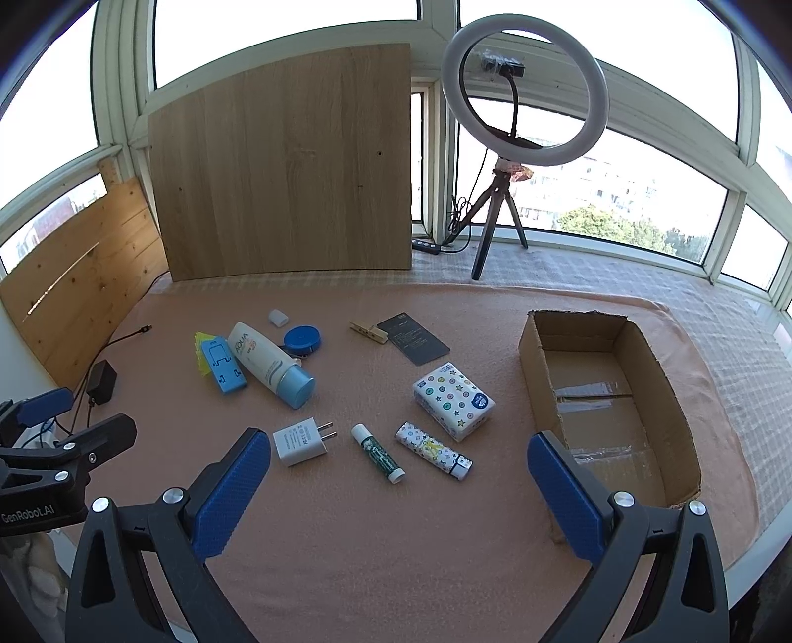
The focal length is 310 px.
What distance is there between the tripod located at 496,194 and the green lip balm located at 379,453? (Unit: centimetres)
Just about 44.7 cm.

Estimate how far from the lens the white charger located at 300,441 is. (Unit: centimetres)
I'd estimate 27.9 cm.

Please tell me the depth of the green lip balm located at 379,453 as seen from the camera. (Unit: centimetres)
It's about 27.9 cm away.

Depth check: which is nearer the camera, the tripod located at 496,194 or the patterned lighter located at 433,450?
Looks like the patterned lighter.

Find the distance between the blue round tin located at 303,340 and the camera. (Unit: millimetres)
About 393 mm from the camera.

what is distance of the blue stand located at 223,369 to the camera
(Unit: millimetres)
The depth is 342 mm.

